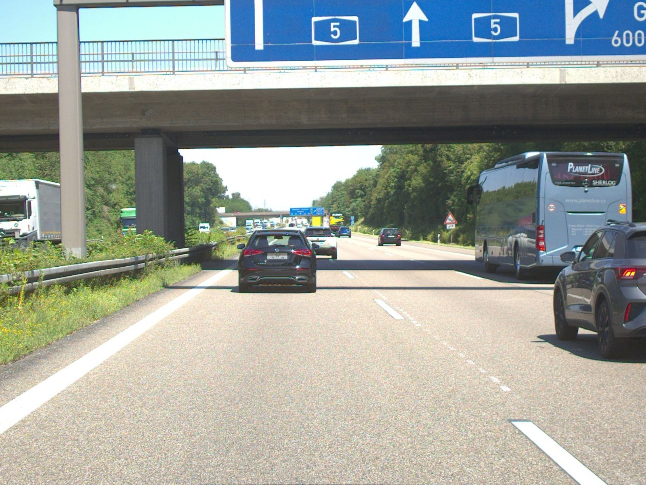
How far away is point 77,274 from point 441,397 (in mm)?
13799

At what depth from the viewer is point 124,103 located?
158 feet

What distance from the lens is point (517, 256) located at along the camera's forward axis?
41.8 metres

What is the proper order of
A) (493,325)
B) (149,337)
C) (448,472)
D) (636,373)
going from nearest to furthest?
(448,472)
(636,373)
(149,337)
(493,325)

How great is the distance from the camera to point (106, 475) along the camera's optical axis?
8.52m

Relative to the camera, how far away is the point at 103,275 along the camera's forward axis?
27.5 m

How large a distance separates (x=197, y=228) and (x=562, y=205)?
28116 millimetres

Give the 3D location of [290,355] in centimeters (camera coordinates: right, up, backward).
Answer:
(-38, -131, -1615)

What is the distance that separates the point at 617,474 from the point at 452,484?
106 centimetres

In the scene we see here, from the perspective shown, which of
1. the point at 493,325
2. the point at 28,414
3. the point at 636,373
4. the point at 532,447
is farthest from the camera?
the point at 493,325

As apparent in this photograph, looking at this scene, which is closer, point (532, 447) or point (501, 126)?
point (532, 447)

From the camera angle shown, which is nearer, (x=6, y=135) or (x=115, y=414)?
(x=115, y=414)

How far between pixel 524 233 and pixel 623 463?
1253 inches

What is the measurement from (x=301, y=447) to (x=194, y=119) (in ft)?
130

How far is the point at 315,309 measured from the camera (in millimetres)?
25063

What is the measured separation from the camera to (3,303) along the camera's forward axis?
61.9ft

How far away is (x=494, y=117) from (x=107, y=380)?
36409 millimetres

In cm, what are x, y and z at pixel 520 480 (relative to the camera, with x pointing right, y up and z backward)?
(119, -143, -839)

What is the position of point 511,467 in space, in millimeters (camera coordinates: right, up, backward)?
(1199, -1417, -8817)

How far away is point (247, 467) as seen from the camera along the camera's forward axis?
875 centimetres

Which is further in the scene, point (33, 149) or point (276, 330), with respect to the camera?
point (33, 149)

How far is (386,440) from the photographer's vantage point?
9.89m

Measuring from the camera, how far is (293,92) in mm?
47119
